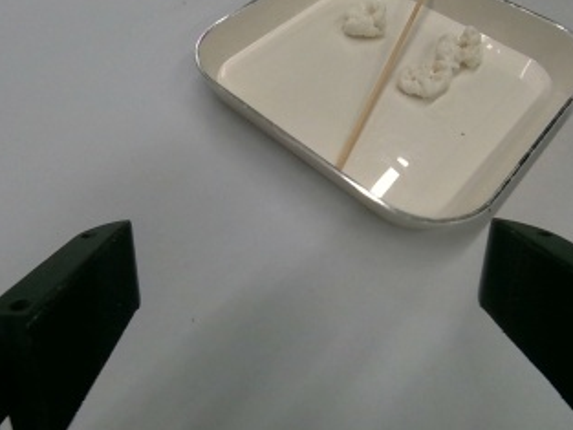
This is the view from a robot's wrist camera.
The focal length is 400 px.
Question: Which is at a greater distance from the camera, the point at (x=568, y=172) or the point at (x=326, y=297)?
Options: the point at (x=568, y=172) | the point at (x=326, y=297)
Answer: the point at (x=568, y=172)

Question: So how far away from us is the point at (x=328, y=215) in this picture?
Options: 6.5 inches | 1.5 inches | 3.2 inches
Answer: 6.5 inches

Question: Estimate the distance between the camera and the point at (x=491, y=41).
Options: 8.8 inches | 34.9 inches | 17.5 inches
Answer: 8.8 inches

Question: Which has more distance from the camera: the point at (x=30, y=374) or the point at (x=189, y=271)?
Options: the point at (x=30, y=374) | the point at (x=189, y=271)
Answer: the point at (x=189, y=271)

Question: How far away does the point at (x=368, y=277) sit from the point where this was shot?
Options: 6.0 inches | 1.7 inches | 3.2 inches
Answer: 6.0 inches

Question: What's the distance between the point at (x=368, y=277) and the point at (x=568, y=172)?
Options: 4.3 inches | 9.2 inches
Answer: 4.3 inches

